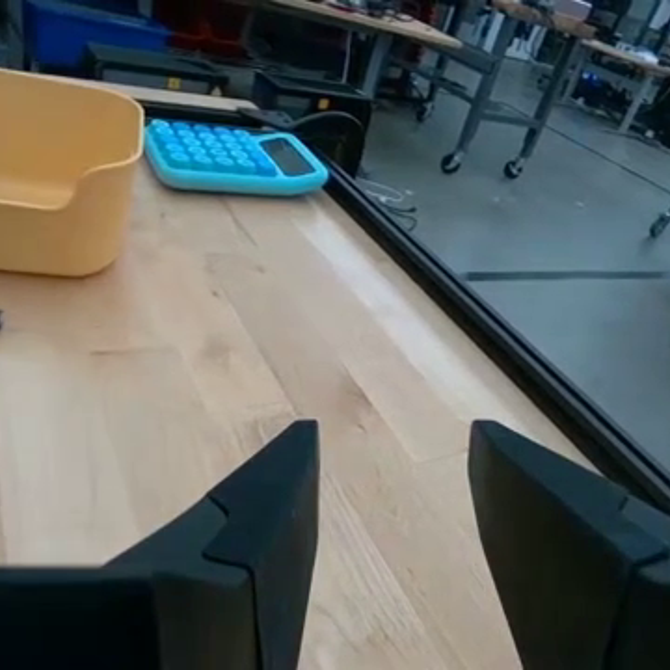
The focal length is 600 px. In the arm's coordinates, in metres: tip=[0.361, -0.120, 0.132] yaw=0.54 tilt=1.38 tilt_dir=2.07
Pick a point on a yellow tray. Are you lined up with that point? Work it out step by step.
Yellow tray: pixel (40, 136)
Where the gripper would land if it went straight down: below the image
Gap right in the image ≈ -0.216 m
Gap up in the image ≈ 0.363 m
Image right, in the arm's axes = (cos(yaw), sin(yaw)) = (cos(0.54), sin(0.54)) = (0.858, 0.514)
Image up, in the arm's axes = (-sin(yaw), cos(yaw)) = (-0.514, 0.858)
Move = gap right × image right + gap up × image up = -0.216 × (0.858, 0.514) + 0.363 × (-0.514, 0.858) = (-0.372, 0.200) m
Target = tip + move = (0.361, -0.120) + (-0.372, 0.200) = (-0.011, 0.080) m
Length of the move = √((-0.372)² + 0.200²) = 0.422 m
Lined up (within 0.02 m)? 0.422 ≥ 0.02, so no
